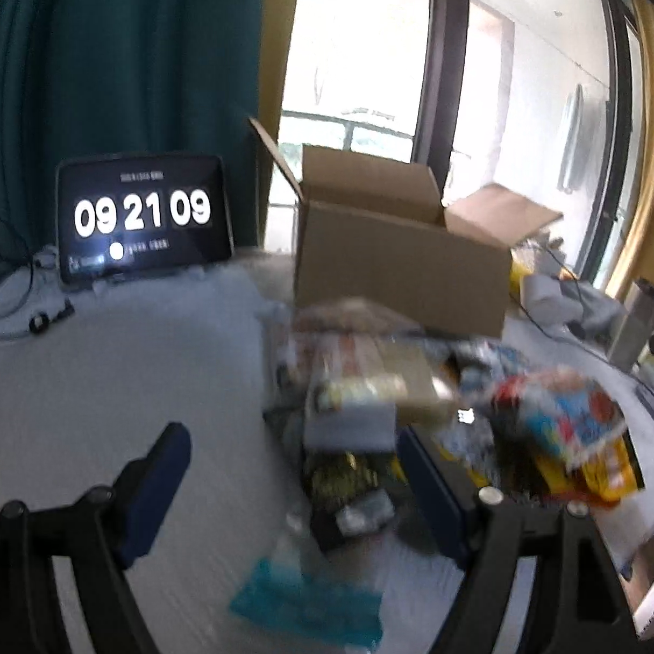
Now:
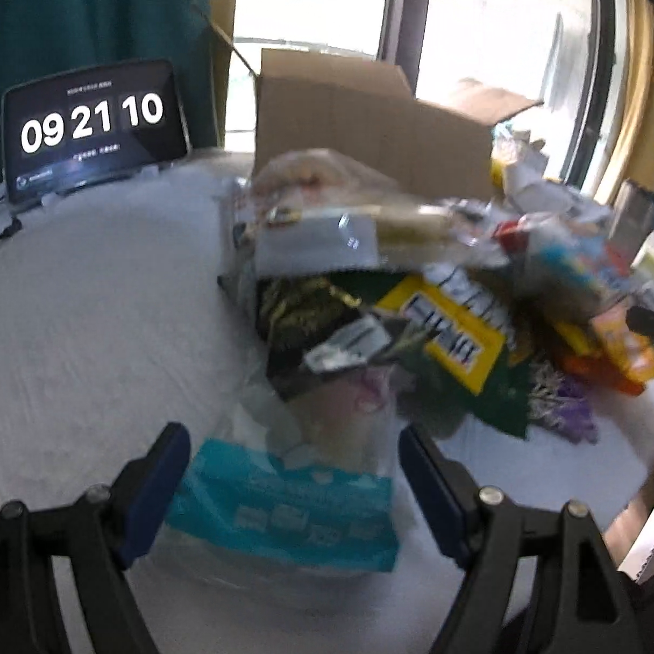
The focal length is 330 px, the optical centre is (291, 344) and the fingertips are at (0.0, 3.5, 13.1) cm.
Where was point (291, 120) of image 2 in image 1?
[332, 254]
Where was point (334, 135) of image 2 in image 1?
[369, 270]
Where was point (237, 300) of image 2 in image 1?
[282, 443]
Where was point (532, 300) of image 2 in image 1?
[518, 443]
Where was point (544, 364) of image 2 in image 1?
[522, 493]
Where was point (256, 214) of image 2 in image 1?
[297, 353]
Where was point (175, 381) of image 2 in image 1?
[228, 505]
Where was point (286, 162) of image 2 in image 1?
[326, 311]
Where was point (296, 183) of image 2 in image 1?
[334, 329]
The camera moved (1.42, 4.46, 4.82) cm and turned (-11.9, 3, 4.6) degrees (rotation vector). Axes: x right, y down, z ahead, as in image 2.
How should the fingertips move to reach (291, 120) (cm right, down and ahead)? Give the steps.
Match in image 1: (332, 254)
Lens distortion: too large to triangulate
Depth ≈ 24.8 cm
Right of the camera ≈ 0.0 cm
Down from the camera ≈ -20.1 cm
From the fingertips = (right, down, depth) - fingertips = (0.0, -20.1, 24.8) - (0.0, 3.5, 13.1) = (0.0, -23.6, 11.7) cm
Between the fingers? no
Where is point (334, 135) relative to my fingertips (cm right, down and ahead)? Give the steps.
Match in image 1: (369, 270)
Lens distortion: too large to triangulate
Depth ≈ 25.8 cm
Right of the camera ≈ 4.0 cm
Down from the camera ≈ -19.2 cm
From the fingertips = (right, down, depth) - fingertips = (4.0, -19.2, 25.8) - (0.0, 3.5, 13.1) = (4.0, -22.7, 12.7) cm
Between the fingers? no
